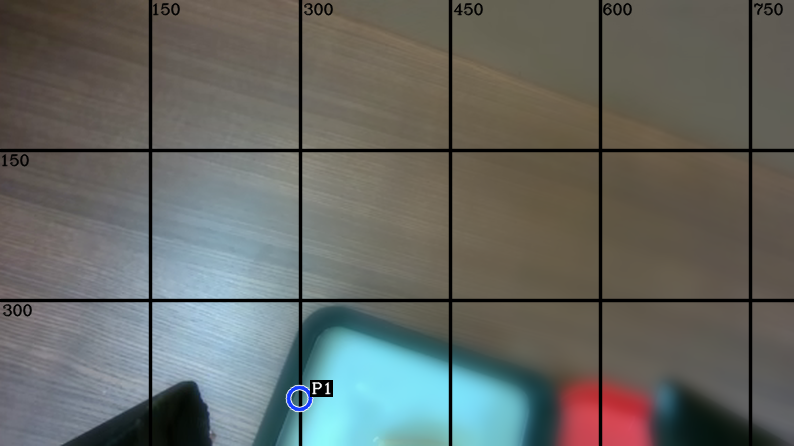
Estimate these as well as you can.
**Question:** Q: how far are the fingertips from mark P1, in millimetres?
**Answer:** 254 mm

